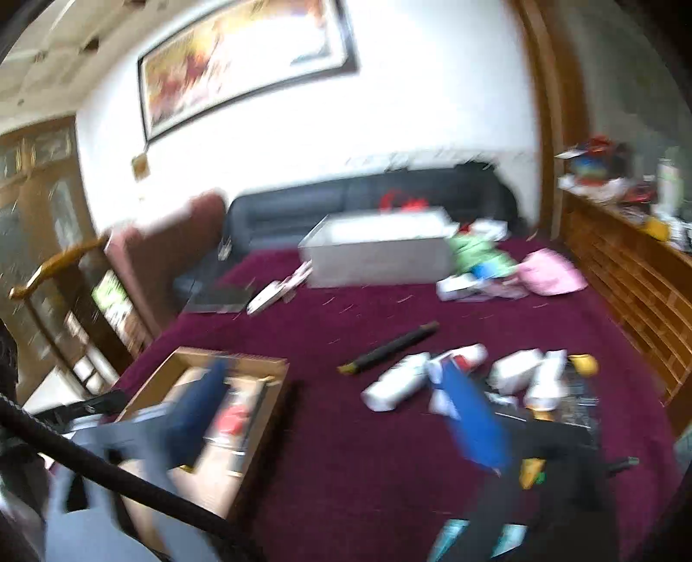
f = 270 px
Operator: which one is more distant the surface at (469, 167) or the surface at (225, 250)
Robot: the surface at (225, 250)
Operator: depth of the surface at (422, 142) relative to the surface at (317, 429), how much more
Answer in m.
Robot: 1.15 metres
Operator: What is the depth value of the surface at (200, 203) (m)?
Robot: 1.54 metres
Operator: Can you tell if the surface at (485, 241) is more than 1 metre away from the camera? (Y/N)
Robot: N
